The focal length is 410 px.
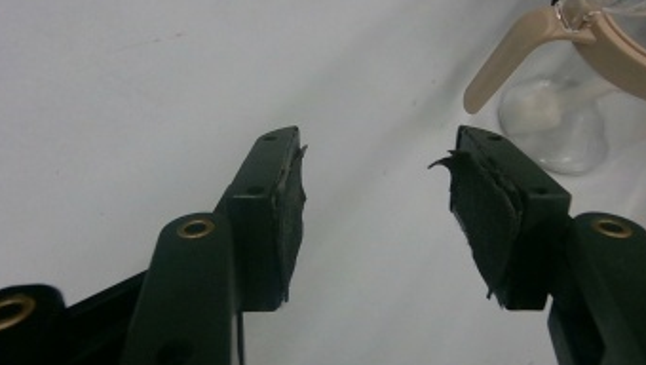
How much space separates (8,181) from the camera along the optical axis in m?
0.213

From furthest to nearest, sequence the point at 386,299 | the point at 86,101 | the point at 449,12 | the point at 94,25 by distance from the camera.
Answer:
1. the point at 449,12
2. the point at 94,25
3. the point at 86,101
4. the point at 386,299

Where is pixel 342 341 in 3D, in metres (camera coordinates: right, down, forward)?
(0.010, 0.074, 0.195)

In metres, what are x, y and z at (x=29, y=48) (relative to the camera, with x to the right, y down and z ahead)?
(-0.173, -0.079, 0.247)

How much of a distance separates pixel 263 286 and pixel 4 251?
17.8 centimetres

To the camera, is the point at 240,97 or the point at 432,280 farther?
the point at 240,97

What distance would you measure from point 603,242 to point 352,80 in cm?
21.0

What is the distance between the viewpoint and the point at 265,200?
0.078 metres

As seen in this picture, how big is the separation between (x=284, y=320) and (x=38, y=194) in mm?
137

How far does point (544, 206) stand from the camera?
73 millimetres

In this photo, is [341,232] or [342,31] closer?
[341,232]

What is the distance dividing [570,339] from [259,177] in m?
0.063

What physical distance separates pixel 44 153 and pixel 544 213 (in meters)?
0.238

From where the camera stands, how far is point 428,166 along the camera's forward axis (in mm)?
240

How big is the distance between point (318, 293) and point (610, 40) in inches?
6.77

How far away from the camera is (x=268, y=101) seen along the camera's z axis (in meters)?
0.248

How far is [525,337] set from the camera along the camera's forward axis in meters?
0.204

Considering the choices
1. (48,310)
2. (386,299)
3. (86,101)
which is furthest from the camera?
(86,101)

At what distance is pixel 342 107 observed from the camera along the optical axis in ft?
0.825

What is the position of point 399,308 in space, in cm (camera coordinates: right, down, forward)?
(3.8, 6.2, 20.4)

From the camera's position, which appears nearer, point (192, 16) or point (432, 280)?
point (432, 280)

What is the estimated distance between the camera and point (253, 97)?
248 mm

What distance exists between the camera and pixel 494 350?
19.9 centimetres
